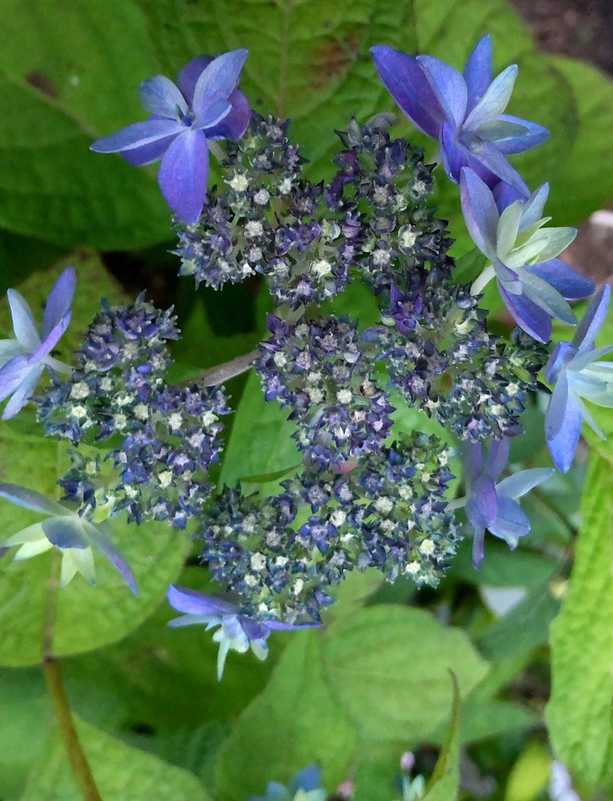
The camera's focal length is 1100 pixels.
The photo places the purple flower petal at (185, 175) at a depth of 19 cm.
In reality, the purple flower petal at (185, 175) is 1 cm wide.
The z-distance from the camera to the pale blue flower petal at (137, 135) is 19 cm.
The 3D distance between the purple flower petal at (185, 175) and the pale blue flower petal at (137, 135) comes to 1 cm.
